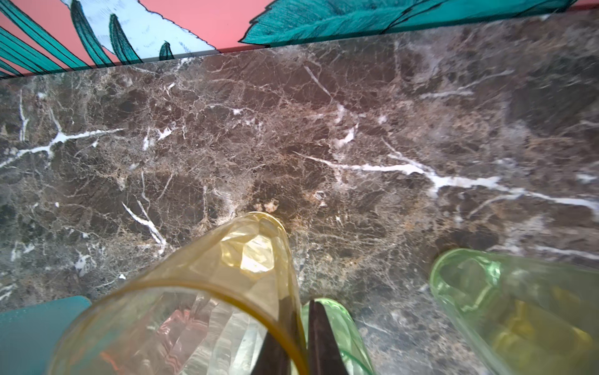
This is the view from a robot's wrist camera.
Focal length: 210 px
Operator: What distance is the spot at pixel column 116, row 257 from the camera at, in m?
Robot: 0.265 m.
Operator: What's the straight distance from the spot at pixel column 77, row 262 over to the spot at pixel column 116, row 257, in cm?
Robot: 6.2 cm.
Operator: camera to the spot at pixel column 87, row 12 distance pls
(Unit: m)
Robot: 0.219 m.
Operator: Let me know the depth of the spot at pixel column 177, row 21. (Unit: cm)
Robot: 22.8 cm.
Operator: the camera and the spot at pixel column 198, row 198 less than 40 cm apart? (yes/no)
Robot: Yes.
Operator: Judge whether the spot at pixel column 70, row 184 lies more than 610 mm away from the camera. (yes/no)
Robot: No.
